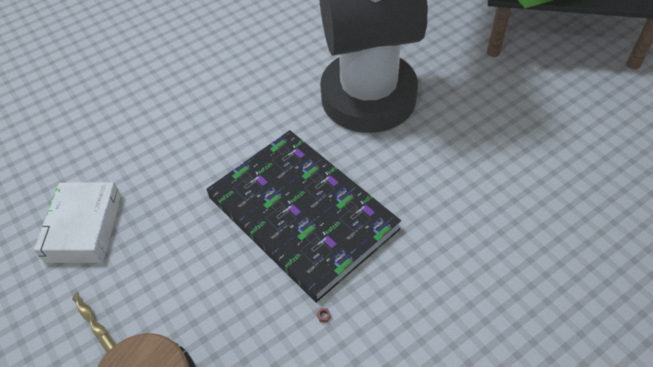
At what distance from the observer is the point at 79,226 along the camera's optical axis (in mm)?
662

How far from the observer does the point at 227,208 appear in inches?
26.82

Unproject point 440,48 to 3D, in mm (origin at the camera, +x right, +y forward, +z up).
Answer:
(163, 854, 193)

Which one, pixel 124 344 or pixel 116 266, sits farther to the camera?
pixel 116 266

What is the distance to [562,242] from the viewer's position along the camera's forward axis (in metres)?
0.658

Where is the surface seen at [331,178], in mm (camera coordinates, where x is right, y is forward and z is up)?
(6, 700, 6)

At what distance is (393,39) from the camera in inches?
26.23

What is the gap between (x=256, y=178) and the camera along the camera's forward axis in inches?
27.70

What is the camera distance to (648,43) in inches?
30.56

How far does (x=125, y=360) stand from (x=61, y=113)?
0.443 metres

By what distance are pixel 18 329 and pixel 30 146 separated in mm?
258

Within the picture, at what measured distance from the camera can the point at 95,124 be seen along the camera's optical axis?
31.21 inches

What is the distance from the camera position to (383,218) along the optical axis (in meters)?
0.664

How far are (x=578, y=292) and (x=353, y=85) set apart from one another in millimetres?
347

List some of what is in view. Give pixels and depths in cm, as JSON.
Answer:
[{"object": "nut", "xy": [321, 312], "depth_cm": 61.6}, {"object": "box", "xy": [79, 223], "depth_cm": 66.5}, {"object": "book", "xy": [304, 213], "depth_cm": 67.1}]

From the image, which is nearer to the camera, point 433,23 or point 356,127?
point 356,127

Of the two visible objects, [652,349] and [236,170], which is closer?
[652,349]

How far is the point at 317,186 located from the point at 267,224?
75mm
